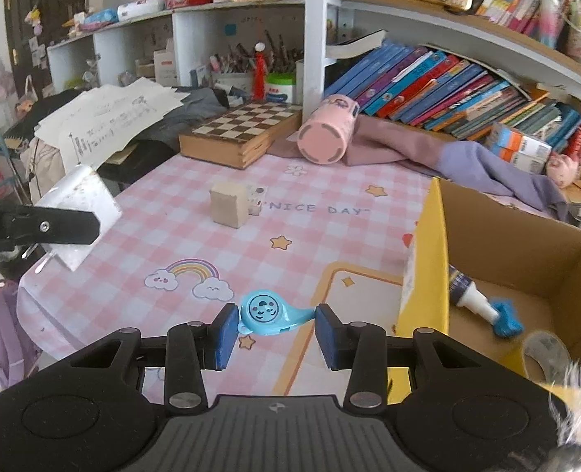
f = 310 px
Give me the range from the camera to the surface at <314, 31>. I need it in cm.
approximately 52.2cm
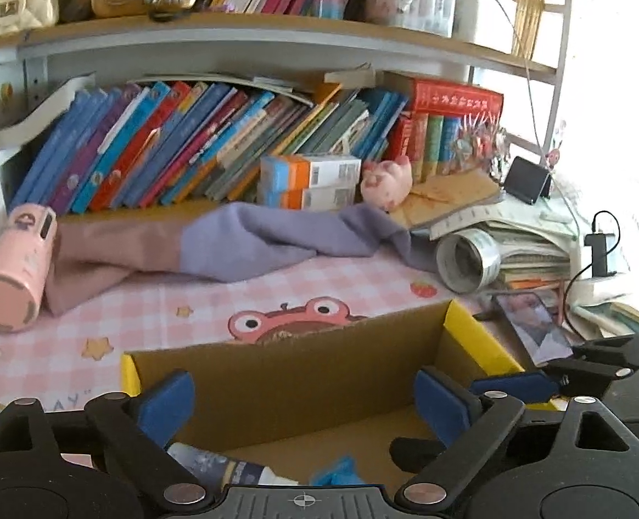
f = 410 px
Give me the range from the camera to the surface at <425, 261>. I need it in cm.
approximately 59.0cm
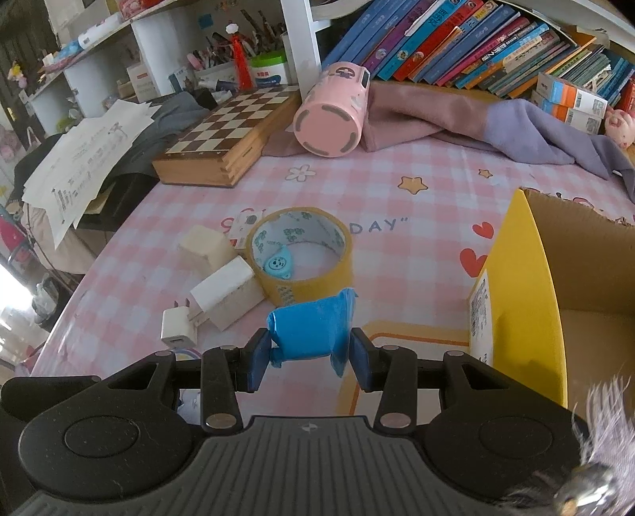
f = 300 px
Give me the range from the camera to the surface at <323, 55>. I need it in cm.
approximately 43.6cm
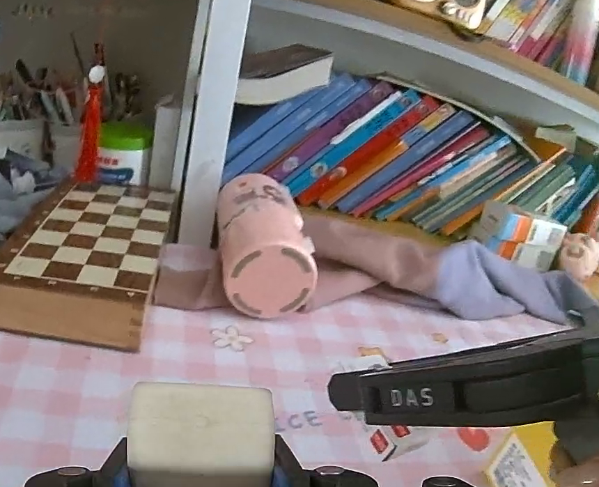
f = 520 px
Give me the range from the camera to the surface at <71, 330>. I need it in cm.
approximately 39.3cm
